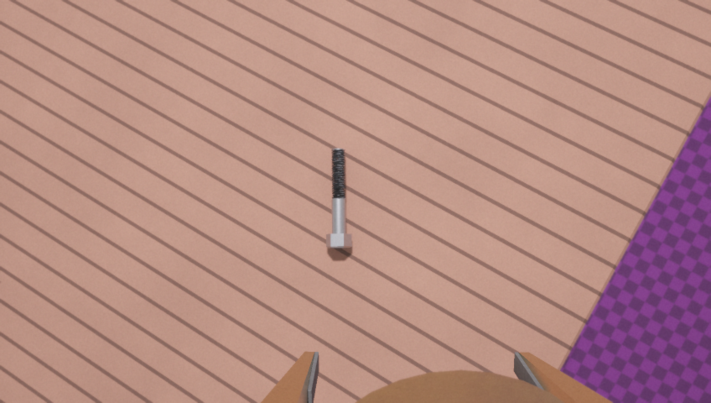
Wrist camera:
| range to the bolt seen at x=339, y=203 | 28.9 cm |
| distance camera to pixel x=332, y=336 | 29.2 cm |
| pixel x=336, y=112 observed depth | 30.4 cm |
